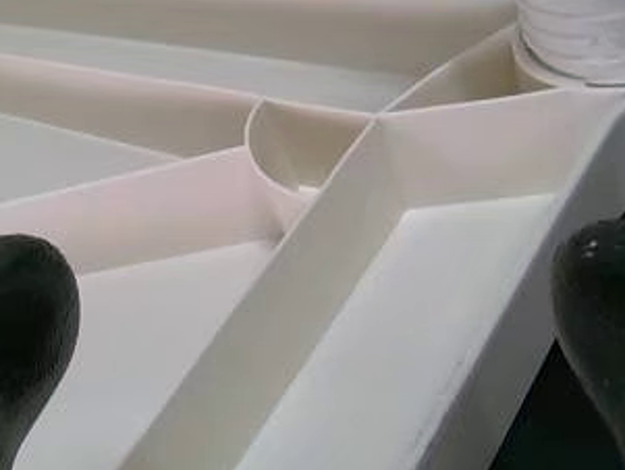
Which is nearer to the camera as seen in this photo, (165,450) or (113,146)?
(165,450)

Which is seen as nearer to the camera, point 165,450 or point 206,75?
point 165,450

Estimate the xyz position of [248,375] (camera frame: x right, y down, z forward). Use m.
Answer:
(-0.011, 0.023, 0.138)

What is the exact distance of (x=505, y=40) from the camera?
16.5 cm

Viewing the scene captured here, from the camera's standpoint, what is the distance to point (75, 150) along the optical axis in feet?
0.775

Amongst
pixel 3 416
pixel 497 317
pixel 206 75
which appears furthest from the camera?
pixel 206 75

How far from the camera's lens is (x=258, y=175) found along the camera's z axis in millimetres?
170

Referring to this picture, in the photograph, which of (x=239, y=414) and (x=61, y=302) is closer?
(x=61, y=302)

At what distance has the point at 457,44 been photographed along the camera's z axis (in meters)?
0.190

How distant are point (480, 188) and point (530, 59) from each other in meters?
0.025

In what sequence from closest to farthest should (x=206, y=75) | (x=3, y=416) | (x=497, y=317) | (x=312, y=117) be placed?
1. (x=3, y=416)
2. (x=497, y=317)
3. (x=312, y=117)
4. (x=206, y=75)

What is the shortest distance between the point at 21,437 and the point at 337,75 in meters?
0.146

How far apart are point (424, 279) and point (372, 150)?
0.025m

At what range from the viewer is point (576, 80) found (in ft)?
0.477

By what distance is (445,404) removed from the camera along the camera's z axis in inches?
4.40

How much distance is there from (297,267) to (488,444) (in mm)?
41

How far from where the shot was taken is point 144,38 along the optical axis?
262mm

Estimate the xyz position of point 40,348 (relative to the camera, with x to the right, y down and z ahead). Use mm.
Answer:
(-29, 12, 90)

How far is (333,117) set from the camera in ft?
0.549

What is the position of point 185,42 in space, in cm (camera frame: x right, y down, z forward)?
(-3.8, -5.8, 25.2)

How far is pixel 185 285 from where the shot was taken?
0.592 feet

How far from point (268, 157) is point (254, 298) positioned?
0.046 m

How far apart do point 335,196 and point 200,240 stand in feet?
0.141
